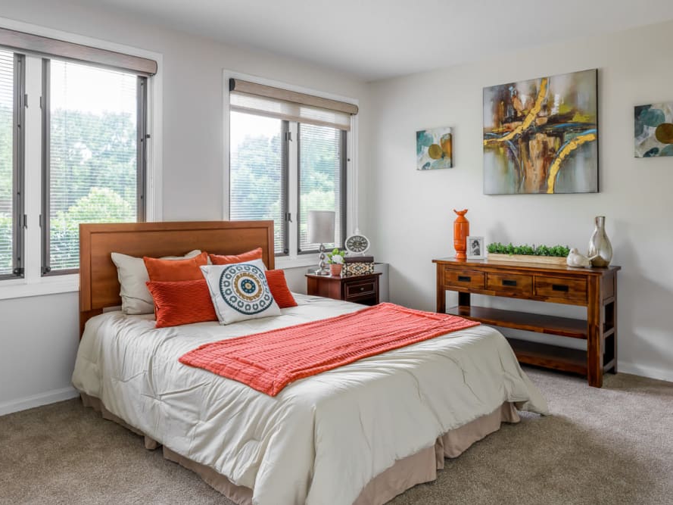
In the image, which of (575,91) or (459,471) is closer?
(459,471)

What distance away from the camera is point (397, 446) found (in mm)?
2121

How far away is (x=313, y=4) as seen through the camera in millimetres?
3409

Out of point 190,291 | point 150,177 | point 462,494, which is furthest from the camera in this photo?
point 150,177

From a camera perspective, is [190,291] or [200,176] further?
[200,176]

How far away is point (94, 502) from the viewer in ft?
7.24

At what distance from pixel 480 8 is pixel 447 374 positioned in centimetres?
244

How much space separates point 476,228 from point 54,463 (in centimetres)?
364

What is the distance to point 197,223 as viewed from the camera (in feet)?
12.9

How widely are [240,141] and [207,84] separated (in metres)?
0.52

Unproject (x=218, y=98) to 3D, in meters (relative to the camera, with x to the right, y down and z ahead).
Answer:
(-0.93, -1.22, 4.13)

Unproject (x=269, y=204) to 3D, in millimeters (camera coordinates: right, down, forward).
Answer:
(-592, -424, 4642)

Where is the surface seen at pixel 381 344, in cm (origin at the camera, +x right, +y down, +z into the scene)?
(23, 47, 264)

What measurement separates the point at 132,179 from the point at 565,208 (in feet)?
11.0

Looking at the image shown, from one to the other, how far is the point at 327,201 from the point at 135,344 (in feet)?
9.12

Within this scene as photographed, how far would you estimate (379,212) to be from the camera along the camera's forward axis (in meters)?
5.47

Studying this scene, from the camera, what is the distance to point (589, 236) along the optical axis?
13.4ft

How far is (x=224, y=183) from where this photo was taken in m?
4.20

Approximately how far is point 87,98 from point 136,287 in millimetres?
1323

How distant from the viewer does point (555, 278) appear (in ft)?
12.4

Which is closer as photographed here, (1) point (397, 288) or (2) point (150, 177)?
(2) point (150, 177)

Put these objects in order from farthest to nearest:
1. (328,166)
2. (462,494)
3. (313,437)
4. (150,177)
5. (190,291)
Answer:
(328,166), (150,177), (190,291), (462,494), (313,437)

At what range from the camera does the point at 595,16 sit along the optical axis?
360 centimetres
